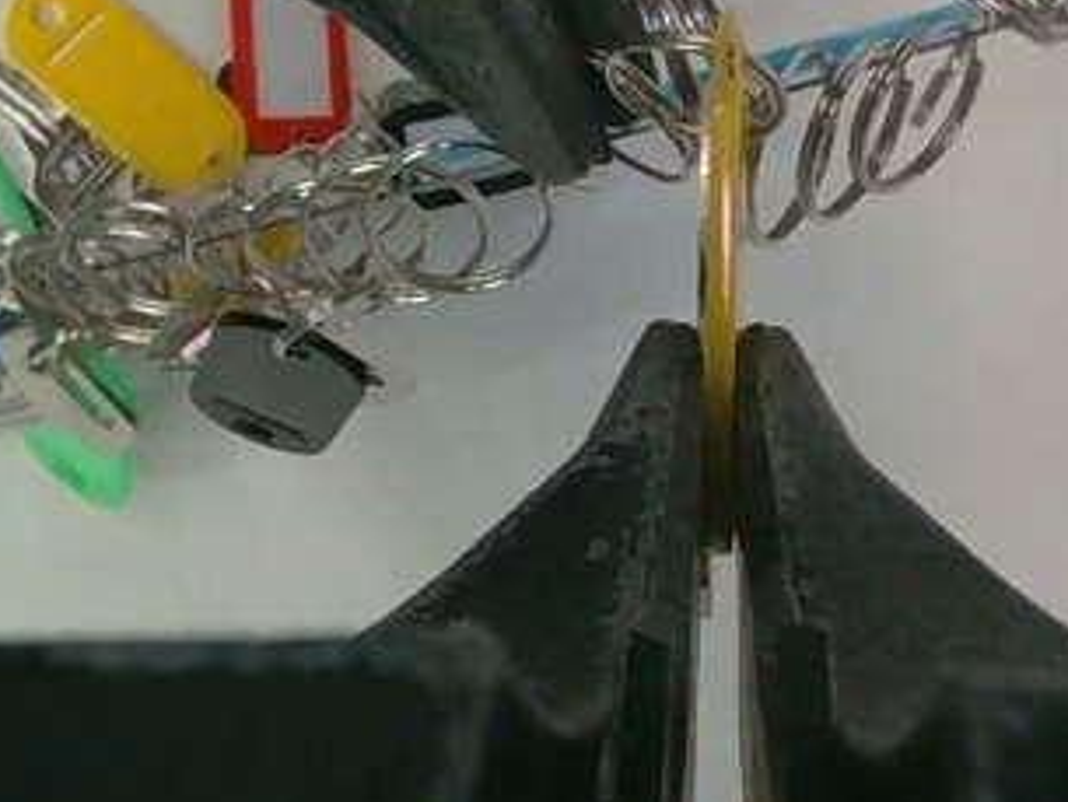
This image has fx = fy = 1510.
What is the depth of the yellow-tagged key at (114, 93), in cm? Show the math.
Actual span ≈ 2.0 cm
Edges: (87, 124), (163, 41)
Span in the image = sqrt((163 - 87)^2 + (124 - 41)^2) = 113 px
Distance = focal length * actual span / span in the image = 1510 * 2.0 / 113 = 26.7 cm
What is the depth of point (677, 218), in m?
0.34
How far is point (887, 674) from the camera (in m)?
0.07
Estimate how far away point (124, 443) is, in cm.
27.2
